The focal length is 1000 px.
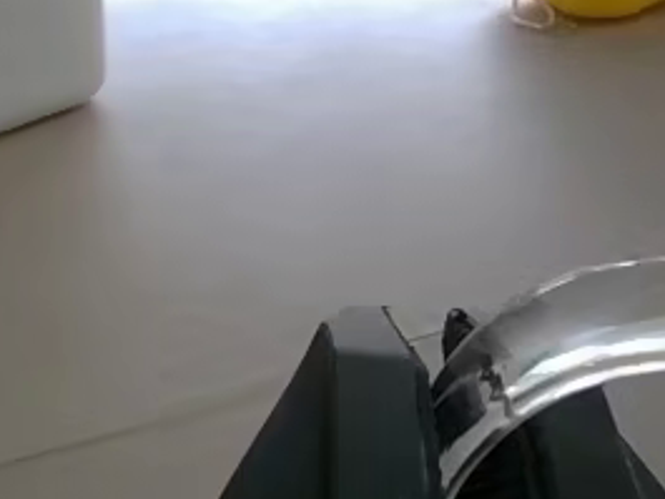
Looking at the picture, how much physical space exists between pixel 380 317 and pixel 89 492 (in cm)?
12.6

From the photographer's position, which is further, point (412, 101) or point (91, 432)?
point (412, 101)

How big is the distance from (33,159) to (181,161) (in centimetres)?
5.6

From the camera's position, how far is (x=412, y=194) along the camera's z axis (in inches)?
11.68

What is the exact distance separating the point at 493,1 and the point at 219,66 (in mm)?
139

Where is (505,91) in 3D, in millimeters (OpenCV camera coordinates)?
(64, -58, 368)

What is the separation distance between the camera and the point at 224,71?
0.408m

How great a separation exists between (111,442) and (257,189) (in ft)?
0.397

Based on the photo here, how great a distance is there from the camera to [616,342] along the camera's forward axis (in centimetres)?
8.2

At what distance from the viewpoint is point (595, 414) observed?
76mm

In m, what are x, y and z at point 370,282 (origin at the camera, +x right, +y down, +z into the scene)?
(0.010, 0.009, 0.255)

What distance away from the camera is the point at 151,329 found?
242 mm

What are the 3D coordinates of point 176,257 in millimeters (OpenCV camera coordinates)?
(-43, 2, 275)

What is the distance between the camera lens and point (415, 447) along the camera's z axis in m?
0.070

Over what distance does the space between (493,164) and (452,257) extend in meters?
0.059

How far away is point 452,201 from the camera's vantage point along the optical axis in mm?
290

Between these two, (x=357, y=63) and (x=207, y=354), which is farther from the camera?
(x=357, y=63)

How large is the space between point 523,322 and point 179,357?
15.8 cm

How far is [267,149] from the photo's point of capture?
1.095 ft

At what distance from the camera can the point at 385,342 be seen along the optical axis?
8.0 centimetres
